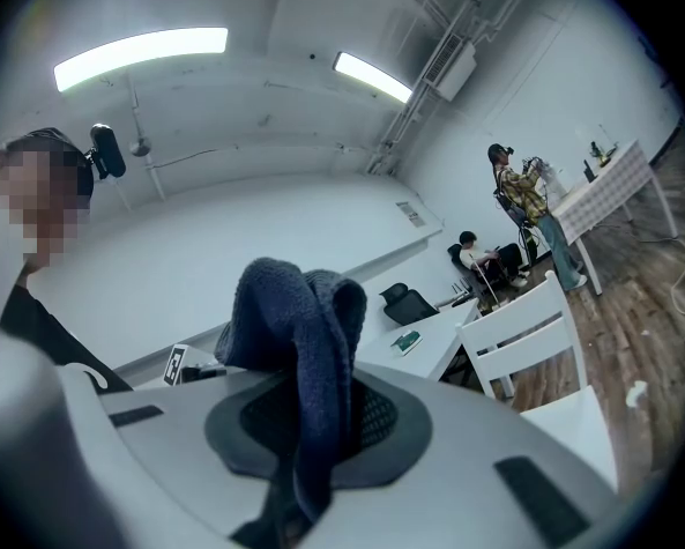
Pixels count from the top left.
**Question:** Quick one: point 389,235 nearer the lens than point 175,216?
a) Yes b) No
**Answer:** b)

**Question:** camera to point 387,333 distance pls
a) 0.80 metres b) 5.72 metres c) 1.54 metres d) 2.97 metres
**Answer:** c)

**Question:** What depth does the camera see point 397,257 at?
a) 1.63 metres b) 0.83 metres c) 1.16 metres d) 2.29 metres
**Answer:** d)

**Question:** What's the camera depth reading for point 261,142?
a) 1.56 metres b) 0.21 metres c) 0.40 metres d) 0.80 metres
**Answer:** a)

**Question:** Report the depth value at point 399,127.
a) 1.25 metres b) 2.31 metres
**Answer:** b)

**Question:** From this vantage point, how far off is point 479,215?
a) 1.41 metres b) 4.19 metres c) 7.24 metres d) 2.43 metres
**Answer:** d)

